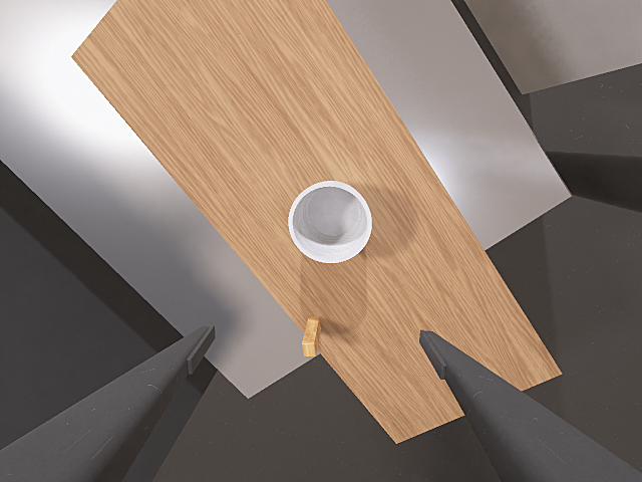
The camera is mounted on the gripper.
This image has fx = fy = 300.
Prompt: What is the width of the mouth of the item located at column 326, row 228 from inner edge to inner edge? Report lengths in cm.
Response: 7.6

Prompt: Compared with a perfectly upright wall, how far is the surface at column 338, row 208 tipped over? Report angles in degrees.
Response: 90

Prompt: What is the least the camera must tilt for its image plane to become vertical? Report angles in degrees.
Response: 71

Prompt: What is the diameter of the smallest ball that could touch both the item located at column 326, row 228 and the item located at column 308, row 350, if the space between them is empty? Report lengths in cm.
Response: 10.5

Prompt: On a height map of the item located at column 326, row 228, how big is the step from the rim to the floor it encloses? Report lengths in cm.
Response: 5.8

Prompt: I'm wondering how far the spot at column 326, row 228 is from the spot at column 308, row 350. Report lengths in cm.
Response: 14.8

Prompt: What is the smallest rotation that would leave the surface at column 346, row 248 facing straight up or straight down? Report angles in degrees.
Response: 84

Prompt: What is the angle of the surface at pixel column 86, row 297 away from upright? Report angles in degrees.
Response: 0

